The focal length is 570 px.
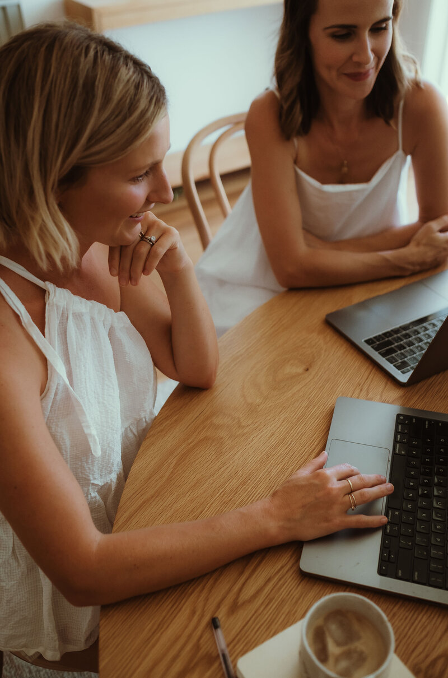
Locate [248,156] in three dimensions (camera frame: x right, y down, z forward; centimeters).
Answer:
(14, -108, 338)

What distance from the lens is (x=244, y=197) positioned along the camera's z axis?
65.7 inches

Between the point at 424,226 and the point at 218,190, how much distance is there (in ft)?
2.26

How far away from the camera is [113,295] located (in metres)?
1.05

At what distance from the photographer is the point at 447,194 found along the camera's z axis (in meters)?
1.40

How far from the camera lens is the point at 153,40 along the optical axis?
3.06 metres

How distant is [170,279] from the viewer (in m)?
1.04

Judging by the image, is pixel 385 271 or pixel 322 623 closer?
pixel 322 623

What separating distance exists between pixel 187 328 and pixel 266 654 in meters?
0.58

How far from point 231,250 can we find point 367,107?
0.52 m

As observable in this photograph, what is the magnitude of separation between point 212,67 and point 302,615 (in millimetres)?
3374

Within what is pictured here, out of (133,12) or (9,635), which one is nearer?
(9,635)

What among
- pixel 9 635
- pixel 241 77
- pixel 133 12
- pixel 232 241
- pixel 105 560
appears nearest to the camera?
pixel 105 560

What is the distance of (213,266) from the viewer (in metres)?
1.64

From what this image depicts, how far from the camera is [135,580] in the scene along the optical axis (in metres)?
0.68

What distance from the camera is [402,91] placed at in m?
1.40

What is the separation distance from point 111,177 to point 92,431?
0.37 metres

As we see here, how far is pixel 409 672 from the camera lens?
0.58 meters

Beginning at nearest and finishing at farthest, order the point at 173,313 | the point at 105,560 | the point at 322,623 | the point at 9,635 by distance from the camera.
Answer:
1. the point at 322,623
2. the point at 105,560
3. the point at 9,635
4. the point at 173,313

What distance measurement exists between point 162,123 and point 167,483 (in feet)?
1.70

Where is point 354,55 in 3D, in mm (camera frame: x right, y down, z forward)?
(297, -647, 1299)

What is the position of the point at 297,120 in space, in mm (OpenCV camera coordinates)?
(181, -537, 1402)

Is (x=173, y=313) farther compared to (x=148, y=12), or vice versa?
(x=148, y=12)
